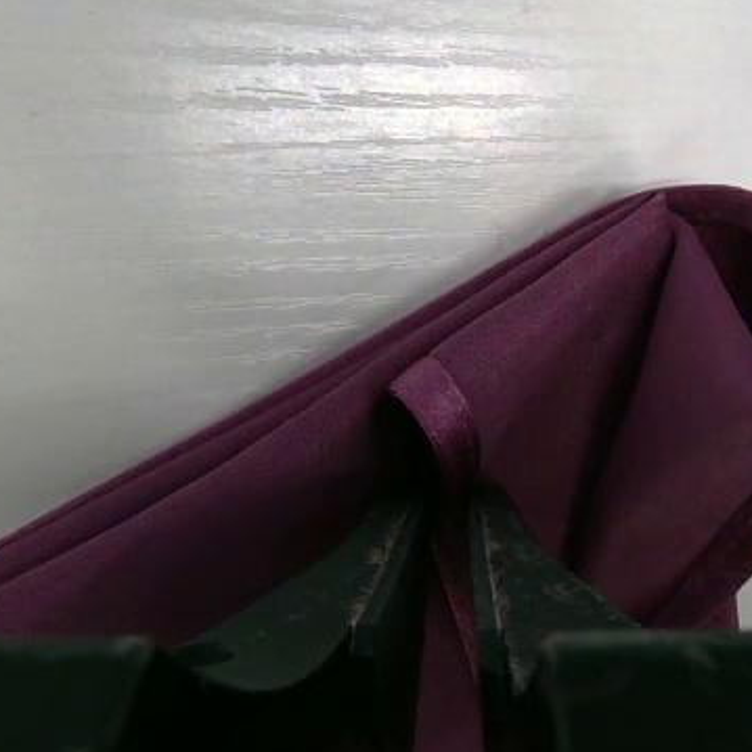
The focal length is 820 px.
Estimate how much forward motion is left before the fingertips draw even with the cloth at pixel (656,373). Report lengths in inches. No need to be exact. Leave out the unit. 1
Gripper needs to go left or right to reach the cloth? right
